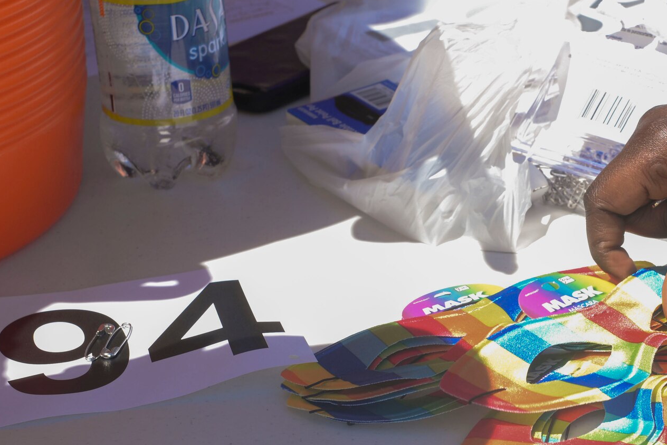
The dark rectangular object seen at column 268, row 68 and the white plastic bag seen at column 438, row 140: which of them is farther from the lens? Use a full sentence.
=> Of the dark rectangular object seen at column 268, row 68 and the white plastic bag seen at column 438, row 140, the one farther from the camera is the dark rectangular object.
I want to know how far the spot at column 32, row 19 is from the camera. Use a full sentence.
=> The z-distance from the camera to the spot at column 32, row 19 is 624 millimetres.
The spot at column 379, row 159 or the spot at column 66, row 438, farther from camera? Use a full sentence.
=> Between the spot at column 379, row 159 and the spot at column 66, row 438, the one lying at greater depth is the spot at column 379, row 159.
depth of the spot at column 550, row 373
Use a full sentence.
=> The spot at column 550, row 373 sits 570 millimetres from the camera.
